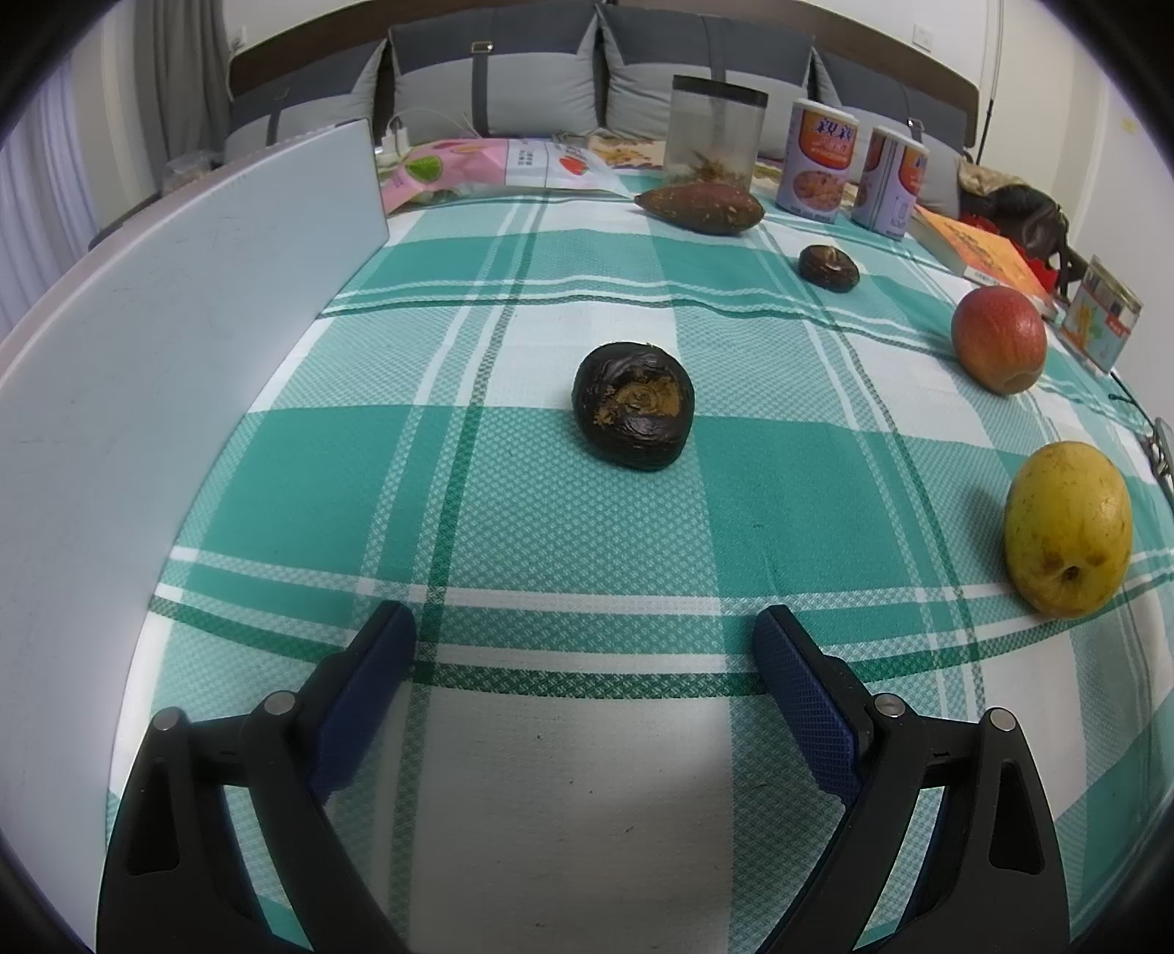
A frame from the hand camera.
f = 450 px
From the image, the width of the dark wrinkled fruit at (633, 417) is estimated at 4 cm.
The camera's distance to the smaller dark fruit at (828, 266) comes out to 23 cm.
Between the dark wrinkled fruit at (633, 417) and the brown oblong fruit at (701, 208), the greater distance from the camera belongs to the brown oblong fruit.
